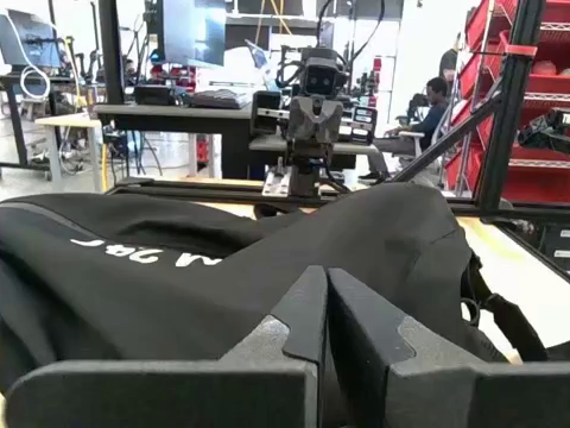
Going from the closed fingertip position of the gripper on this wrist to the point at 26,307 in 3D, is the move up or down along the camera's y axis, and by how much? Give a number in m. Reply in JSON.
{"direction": "down", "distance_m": 0.046}

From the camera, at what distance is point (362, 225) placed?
0.290m

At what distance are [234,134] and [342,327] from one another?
1.048 metres

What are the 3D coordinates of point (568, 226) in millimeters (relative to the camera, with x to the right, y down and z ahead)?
(545, 24, 720)

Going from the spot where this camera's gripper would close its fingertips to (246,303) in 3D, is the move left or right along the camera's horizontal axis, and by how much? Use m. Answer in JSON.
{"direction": "left", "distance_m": 0.037}

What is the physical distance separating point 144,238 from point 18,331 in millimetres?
138

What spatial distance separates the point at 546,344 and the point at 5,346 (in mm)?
477

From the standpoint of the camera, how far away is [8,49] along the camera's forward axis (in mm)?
3526

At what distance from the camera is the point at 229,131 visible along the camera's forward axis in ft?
3.559

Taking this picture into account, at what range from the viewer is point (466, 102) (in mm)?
2473

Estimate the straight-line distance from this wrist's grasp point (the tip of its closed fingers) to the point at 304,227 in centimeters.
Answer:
19.8

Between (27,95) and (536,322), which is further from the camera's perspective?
(27,95)

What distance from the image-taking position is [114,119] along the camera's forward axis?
1106 millimetres

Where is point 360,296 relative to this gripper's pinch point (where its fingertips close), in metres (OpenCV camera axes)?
(0.004, -0.002, -0.026)

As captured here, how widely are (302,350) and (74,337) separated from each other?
24.5 cm

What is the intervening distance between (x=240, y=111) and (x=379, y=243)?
876mm

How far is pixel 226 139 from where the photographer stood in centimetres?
109.8

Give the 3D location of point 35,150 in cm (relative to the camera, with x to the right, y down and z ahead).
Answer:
(-239.5, -60.9, 370.8)

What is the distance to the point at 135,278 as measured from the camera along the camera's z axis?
0.265 m

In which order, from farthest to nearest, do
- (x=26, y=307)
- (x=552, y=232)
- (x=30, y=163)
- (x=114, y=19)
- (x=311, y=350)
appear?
(x=30, y=163) → (x=114, y=19) → (x=552, y=232) → (x=26, y=307) → (x=311, y=350)

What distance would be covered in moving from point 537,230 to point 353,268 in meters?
0.638

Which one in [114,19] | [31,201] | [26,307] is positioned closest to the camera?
[26,307]

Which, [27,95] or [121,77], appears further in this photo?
[27,95]

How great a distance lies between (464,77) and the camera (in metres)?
2.570

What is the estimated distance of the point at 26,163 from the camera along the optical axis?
3.517 meters

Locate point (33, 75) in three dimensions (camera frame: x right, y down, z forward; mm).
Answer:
(-2334, -1286, 3598)

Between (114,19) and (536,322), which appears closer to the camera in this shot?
(536,322)
